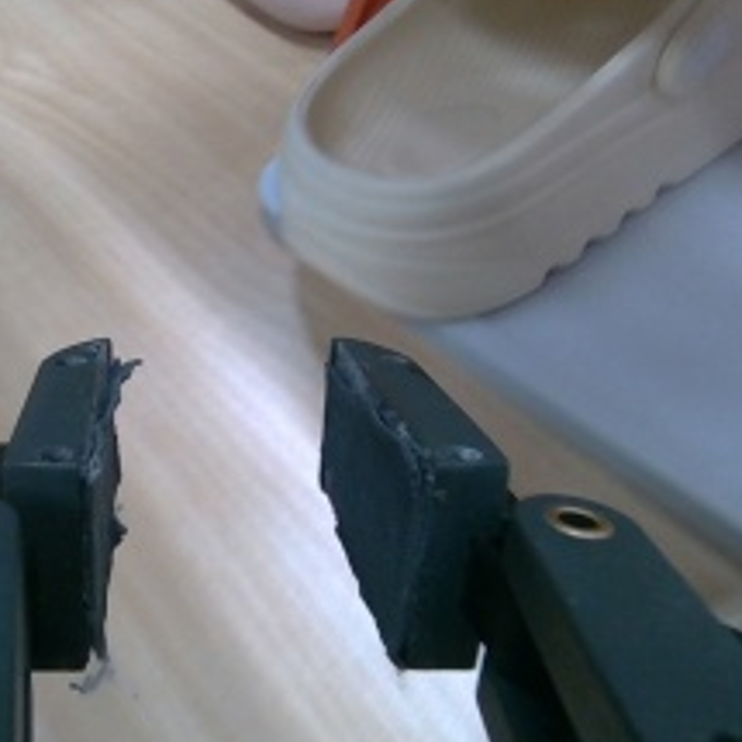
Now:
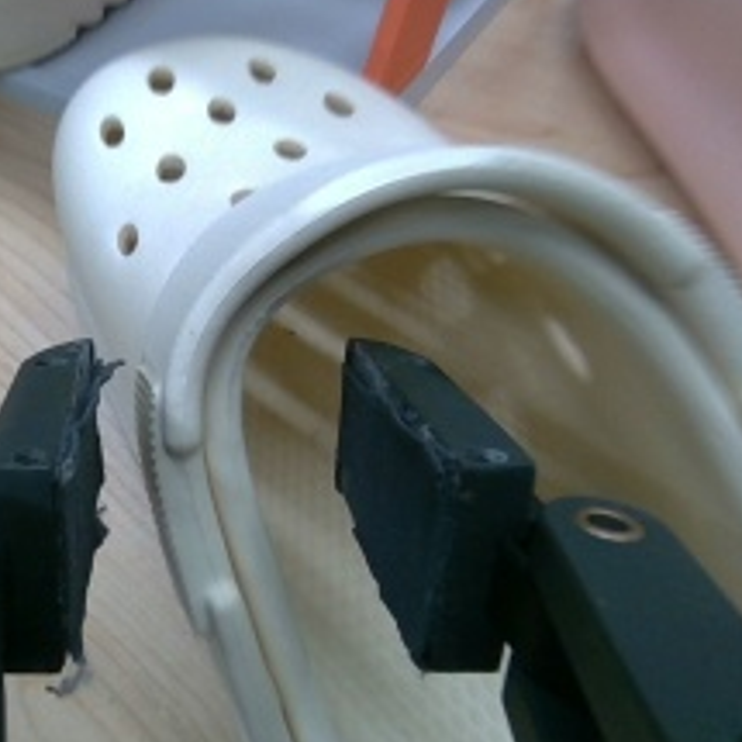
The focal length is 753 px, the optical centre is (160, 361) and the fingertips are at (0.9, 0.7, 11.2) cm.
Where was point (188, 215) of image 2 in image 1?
out of view
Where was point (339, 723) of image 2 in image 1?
out of view
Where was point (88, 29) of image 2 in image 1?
[561, 270]
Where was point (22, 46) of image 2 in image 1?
[475, 299]
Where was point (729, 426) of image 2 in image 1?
out of view
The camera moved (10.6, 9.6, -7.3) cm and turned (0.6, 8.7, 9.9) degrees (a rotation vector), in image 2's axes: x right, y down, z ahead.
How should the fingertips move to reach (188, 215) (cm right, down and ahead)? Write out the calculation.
Same point in image 1: out of view, so can't triangulate
Depth: about 14.9 cm
Right of the camera = (x - centre x) * depth / focal length = (188 - 160) * 14.9 / 753 = 0.6 cm
Down from the camera = (y - centre y) * depth / focal length = (215 - 361) * 14.9 / 753 = -2.9 cm
Offset = (right, down, depth) - fingertips = (0.6, -2.9, 14.9) - (0.9, 0.7, 11.2) = (-0.3, -3.6, 3.7) cm
Between the fingers? no
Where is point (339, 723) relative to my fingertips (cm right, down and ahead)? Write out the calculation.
Same point in image 1: out of view, so can't triangulate
Depth: about 16.0 cm
Right of the camera = (x - centre x) * depth / focal length = (339 - 160) * 16.0 / 753 = 3.8 cm
Down from the camera = (y - centre y) * depth / focal length = (723 - 361) * 16.0 / 753 = 7.7 cm
Offset = (right, down, depth) - fingertips = (3.8, 7.7, 16.0) - (0.9, 0.7, 11.2) = (2.9, 7.0, 4.8) cm
Between the fingers? no
